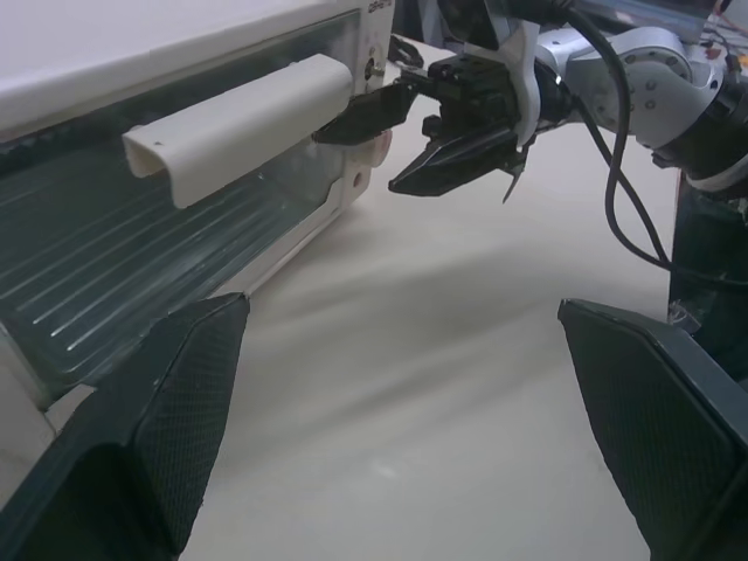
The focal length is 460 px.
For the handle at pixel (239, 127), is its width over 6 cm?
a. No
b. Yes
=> a
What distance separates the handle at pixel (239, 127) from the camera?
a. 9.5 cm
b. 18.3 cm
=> b
